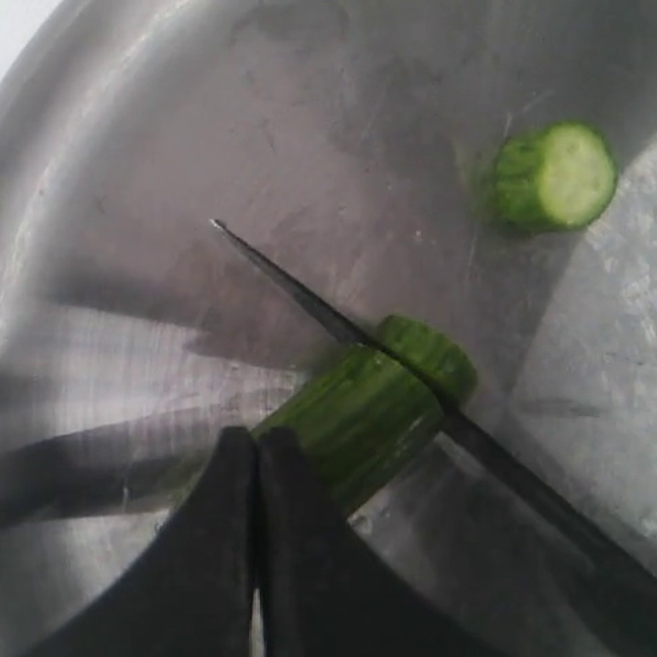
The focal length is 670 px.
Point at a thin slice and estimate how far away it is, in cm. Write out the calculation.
Pixel: (433, 353)
Opposite edges: (386, 317), (473, 386)
Span in pixels = sqrt((473 - 386)**2 + (386 - 317)**2) = 111 px
Physical span ~ 2.2 cm
Distance from the camera = focal length * physical span / span in pixels = 670 * 2.2 / 111 = 13.3 cm
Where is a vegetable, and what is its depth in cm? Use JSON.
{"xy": [360, 412], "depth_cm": 12.7}
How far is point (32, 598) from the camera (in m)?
0.139
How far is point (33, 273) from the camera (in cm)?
14.3
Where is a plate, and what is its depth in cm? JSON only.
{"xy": [85, 166], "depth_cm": 14.7}
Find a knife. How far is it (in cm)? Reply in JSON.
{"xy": [289, 292], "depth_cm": 15.3}
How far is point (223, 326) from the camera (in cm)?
15.0
